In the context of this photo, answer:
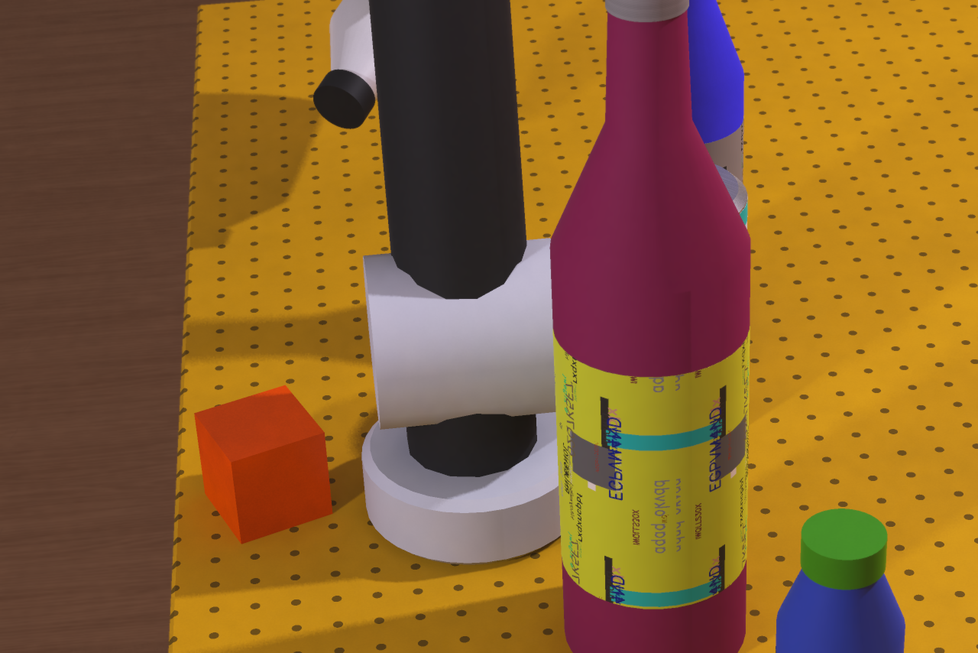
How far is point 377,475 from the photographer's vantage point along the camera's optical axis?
1043 mm

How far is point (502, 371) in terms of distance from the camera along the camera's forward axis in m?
0.998

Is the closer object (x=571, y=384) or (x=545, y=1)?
(x=571, y=384)

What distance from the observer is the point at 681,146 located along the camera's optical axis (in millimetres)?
863

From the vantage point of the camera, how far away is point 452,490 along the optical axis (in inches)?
40.46

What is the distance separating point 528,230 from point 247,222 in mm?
156

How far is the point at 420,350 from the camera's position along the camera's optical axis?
39.05 inches

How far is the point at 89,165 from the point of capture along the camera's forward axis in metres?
3.353

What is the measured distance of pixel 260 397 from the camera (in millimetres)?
1080

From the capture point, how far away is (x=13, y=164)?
3.366 m

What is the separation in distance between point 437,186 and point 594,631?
0.634 feet

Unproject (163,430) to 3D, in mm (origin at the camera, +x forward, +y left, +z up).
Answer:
(2777, 381, -121)

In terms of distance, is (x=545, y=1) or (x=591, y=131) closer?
(x=591, y=131)

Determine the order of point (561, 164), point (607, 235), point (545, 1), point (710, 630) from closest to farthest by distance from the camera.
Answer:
point (607, 235)
point (710, 630)
point (561, 164)
point (545, 1)

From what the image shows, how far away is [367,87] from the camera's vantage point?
1239 millimetres

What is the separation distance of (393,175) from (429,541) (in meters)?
0.162

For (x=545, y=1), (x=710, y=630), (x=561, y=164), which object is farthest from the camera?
(x=545, y=1)

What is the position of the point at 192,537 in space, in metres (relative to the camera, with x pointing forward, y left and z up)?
(1.067, 0.133, -0.095)

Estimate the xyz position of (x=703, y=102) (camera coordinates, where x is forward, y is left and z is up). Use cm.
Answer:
(110.7, -10.0, 10.4)

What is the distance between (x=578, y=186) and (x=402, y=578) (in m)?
0.231

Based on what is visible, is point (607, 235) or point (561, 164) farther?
point (561, 164)

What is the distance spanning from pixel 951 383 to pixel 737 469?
249 millimetres

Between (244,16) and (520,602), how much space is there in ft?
2.106
